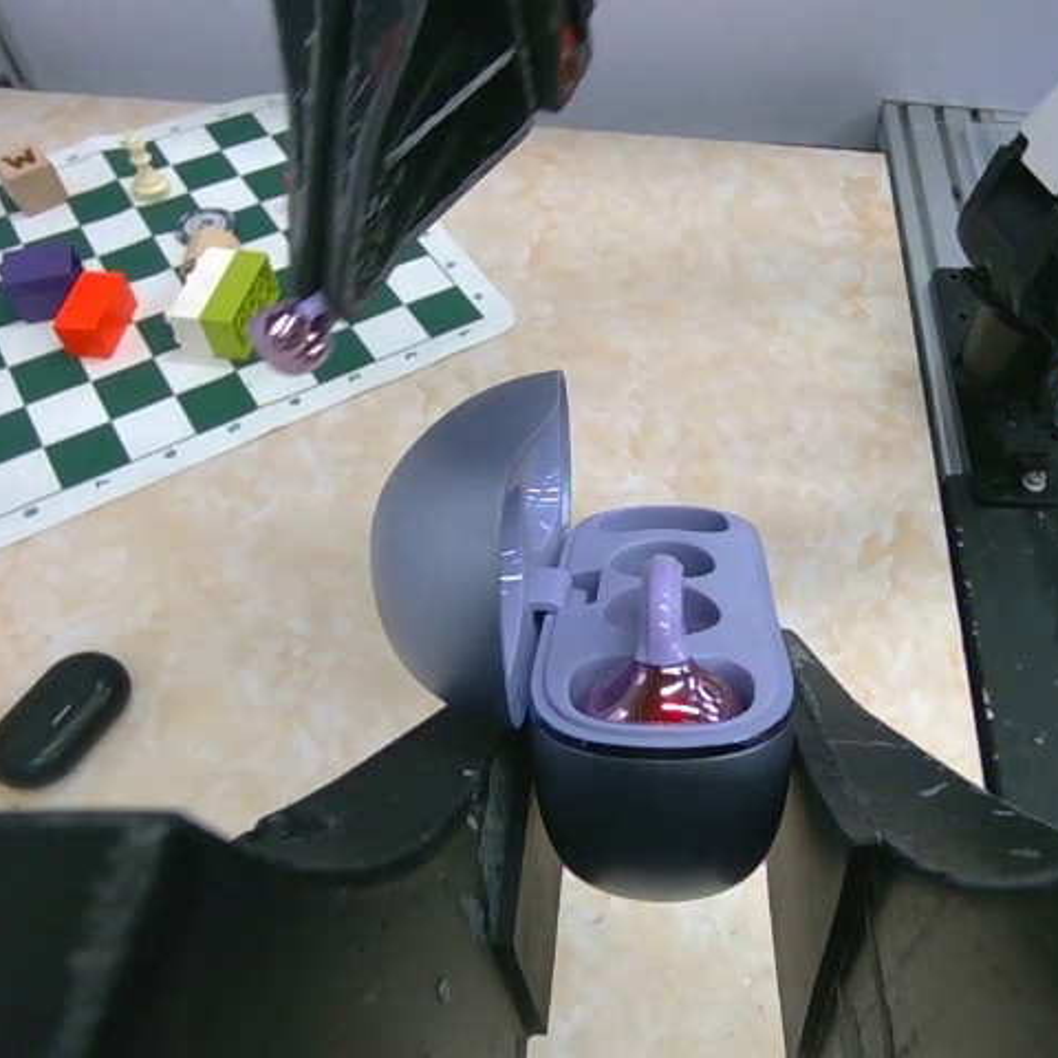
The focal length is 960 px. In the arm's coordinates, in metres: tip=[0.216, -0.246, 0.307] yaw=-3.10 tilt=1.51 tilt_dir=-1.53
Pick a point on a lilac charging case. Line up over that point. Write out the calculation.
Lilac charging case: at (505, 589)
Going straight down, the gripper lands at: (661, 652)
Error right in the picture ≈ -0.016 m
Error up in the picture ≈ -0.021 m, after correcting for the viewing angle (in raw pixels, the point is above the landing spot)
Picture right, in the arm's axes = (cos(yaw), sin(yaw)) = (cos(-3.10), sin(-3.10)) = (-0.999, -0.042)
Picture up, in the arm's axes = (-sin(yaw), cos(yaw)) = (0.042, -0.999)
Move = error right × picture right + error up × picture up = -0.016 × (-0.999, -0.042) + (-0.021) × (0.042, -0.999) = (0.015, 0.022) m
New position = tip + move = (0.216, -0.246) + (0.015, 0.022) = (0.231, -0.224) m
Length of the move = √(0.015² + 0.022²) = 0.027 m
Already lined up (within 0.02 m)? 0.027 ≥ 0.02, so no
